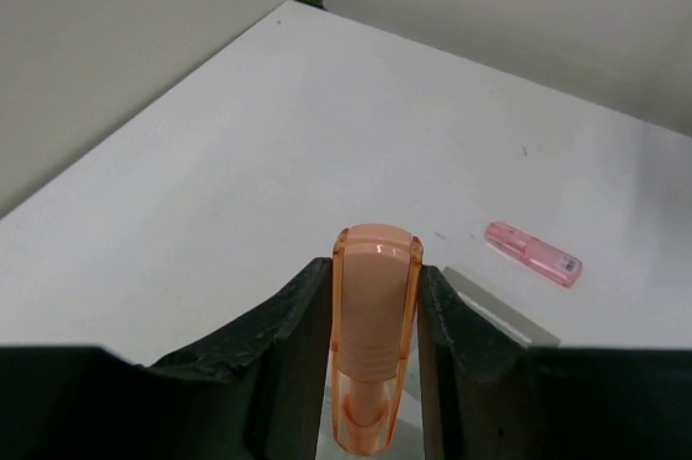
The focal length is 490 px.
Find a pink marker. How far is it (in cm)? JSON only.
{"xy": [535, 253], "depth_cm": 40.6}
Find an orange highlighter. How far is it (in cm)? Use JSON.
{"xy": [376, 255], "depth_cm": 14.0}
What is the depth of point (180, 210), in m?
0.412
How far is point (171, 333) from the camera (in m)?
0.344
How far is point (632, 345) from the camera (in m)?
0.373
